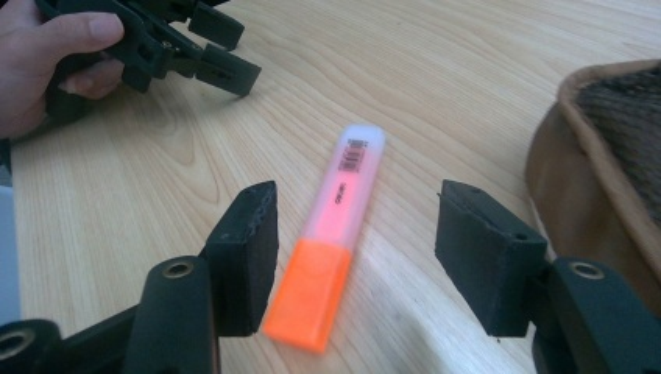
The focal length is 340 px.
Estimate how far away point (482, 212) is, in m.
0.081
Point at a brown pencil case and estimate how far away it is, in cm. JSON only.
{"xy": [593, 167], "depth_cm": 11.9}
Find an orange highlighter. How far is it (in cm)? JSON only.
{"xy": [306, 301], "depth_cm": 13.0}
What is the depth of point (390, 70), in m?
0.249
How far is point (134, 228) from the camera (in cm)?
18.1
